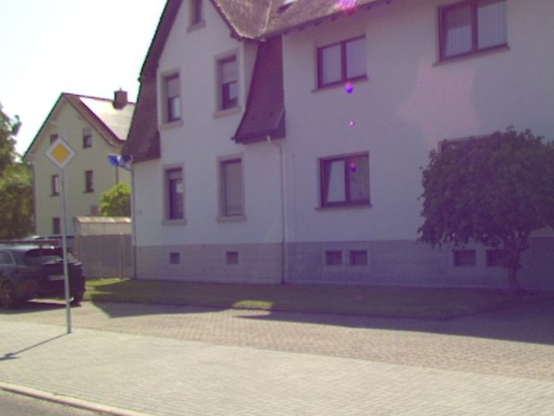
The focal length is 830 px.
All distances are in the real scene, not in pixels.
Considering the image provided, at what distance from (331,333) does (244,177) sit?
36.9 feet

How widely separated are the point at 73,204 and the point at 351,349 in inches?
1832

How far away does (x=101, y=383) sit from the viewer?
977 centimetres

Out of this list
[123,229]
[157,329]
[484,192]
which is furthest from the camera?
[123,229]

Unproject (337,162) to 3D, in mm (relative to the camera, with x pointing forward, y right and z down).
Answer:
(21328, 1587, -1105)

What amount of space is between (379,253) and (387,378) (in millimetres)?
10712

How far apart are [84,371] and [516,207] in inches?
301

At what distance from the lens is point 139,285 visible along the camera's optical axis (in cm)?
2914

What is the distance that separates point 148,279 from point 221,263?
436 centimetres

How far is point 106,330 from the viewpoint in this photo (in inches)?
619

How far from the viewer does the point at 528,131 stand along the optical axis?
1659 cm

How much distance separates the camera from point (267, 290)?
76.5ft

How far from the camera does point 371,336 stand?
1313cm

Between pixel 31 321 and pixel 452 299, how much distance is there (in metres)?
9.15

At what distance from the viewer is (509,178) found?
1390cm

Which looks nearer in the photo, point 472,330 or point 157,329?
point 472,330

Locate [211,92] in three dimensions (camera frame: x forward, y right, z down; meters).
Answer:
(25.75, -1.96, -3.38)

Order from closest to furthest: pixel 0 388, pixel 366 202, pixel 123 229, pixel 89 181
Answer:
pixel 0 388 < pixel 366 202 < pixel 123 229 < pixel 89 181

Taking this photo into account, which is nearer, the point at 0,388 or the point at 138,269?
the point at 0,388

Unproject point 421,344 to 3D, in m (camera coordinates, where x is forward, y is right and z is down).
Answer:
(11.69, 2.08, 1.90)

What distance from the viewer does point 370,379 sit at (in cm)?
908

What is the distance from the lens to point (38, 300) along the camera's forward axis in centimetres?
1947

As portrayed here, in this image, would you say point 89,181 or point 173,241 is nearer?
point 173,241
